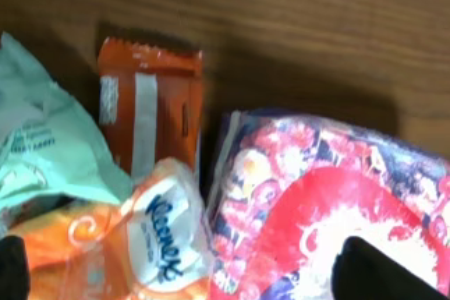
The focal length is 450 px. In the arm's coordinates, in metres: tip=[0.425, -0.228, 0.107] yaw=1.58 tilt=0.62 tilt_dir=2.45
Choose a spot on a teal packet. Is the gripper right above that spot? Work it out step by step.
Teal packet: at (20, 158)
Spot straight below the gripper: (101, 202)
Gap right in the picture ≈ -0.025 m
Gap up in the picture ≈ 0.014 m
Picture right, in the arm's axes = (cos(yaw), sin(yaw)) = (cos(1.58), sin(1.58)) = (-0.009, 1.000)
Picture up, in the arm's axes = (-sin(yaw), cos(yaw)) = (-1.000, -0.009)
Move = gap right × picture right + gap up × picture up = -0.025 × (-0.009, 1.000) + 0.014 × (-1.000, -0.009) = (-0.014, -0.025) m
Target = tip + move = (0.425, -0.228) + (-0.014, -0.025) = (0.411, -0.253) m
Length of the move = √((-0.014)² + (-0.025)²) = 0.029 m
Lined up (within 0.02 m)? 0.029 ≥ 0.02, so no
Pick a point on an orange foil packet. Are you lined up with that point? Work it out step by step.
Orange foil packet: at (151, 74)
Spot straight below the gripper: (101, 202)
Gap right in the picture ≈ 0.030 m
Gap up in the picture ≈ 0.045 m
Picture right, in the arm's axes = (cos(yaw), sin(yaw)) = (cos(1.58), sin(1.58)) = (-0.009, 1.000)
Picture up, in the arm's axes = (-sin(yaw), cos(yaw)) = (-1.000, -0.009)
Move = gap right × picture right + gap up × picture up = 0.030 × (-0.009, 1.000) + 0.045 × (-1.000, -0.009) = (-0.045, 0.030) m
Target = tip + move = (0.425, -0.228) + (-0.045, 0.030) = (0.380, -0.198) m
Length of the move = √((-0.045)² + 0.030²) = 0.054 m
Lined up (within 0.02 m)? 0.054 ≥ 0.02, so no
